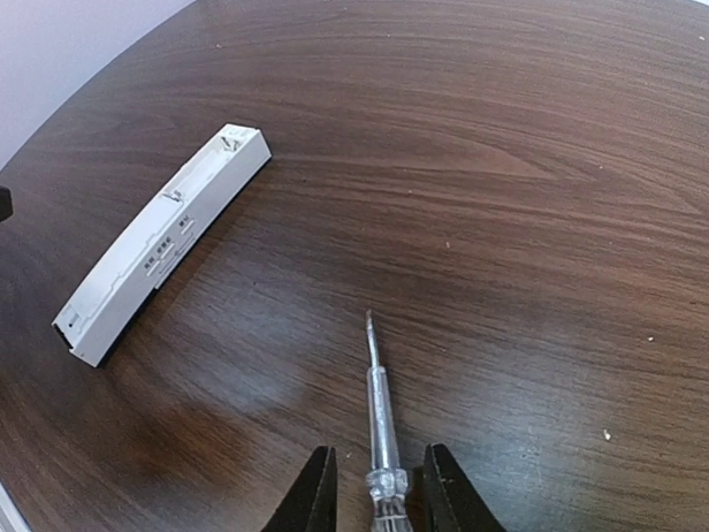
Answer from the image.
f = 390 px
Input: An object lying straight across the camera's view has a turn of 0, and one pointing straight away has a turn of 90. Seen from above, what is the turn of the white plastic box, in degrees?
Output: 58
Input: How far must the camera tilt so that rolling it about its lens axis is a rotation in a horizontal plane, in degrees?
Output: 36
